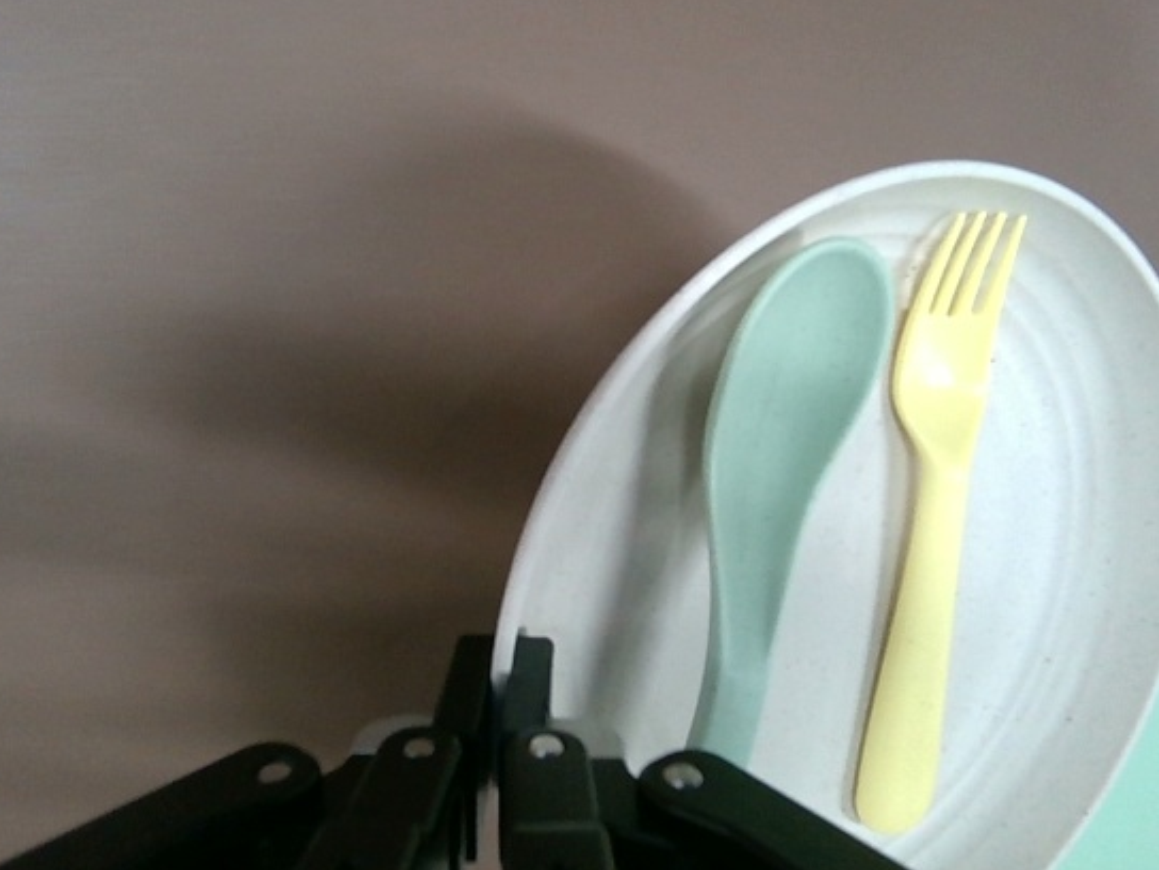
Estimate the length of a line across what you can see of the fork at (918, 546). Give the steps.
Real span ~ 15.8 cm
Edges: (874, 828), (972, 213)
Apparent span = sqrt((972 - 874)**2 + (828 - 213)**2) = 623 px
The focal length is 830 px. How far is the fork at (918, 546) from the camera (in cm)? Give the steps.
Distance from the camera = focal length * real span / apparent span = 830 * 15.8 / 623 = 21.0 cm
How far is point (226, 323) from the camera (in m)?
0.208
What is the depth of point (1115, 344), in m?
0.207
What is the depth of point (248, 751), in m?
0.114
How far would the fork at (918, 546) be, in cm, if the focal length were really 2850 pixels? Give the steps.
Distance from the camera = focal length * real span / apparent span = 2850 * 15.8 / 623 = 72.3 cm
